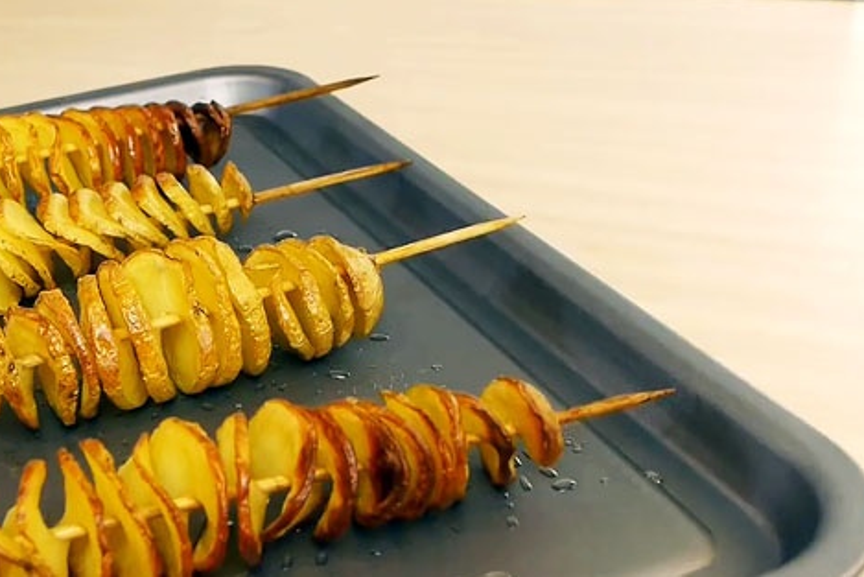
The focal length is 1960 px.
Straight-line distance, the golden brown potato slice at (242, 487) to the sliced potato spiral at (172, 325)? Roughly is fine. Around 4 in.
